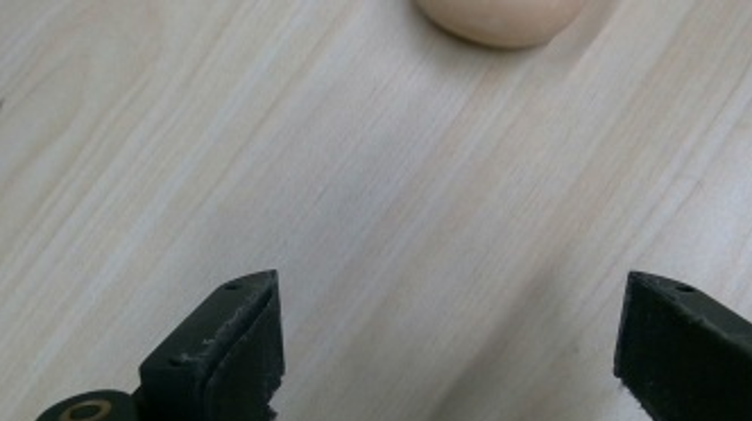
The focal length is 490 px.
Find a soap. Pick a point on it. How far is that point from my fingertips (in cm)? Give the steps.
Where the fingertips would meet: at (449, 304), depth ≈ 11.4 cm
Soap: at (501, 23), depth ≈ 12.9 cm
Forward = object depth − fingertip depth = 12.9 − 11.4 = 1.5 cm
Right of the fingertips ≈ 1.5 cm
Down from the fingertips ≈ -7.3 cm
Distance = √(forward² + right² + down²) = √(1.5² + 1.5² + (-7.3)²) = 7.6 cm
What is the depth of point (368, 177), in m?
0.142
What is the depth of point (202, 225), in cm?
14.2
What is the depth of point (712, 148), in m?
0.138
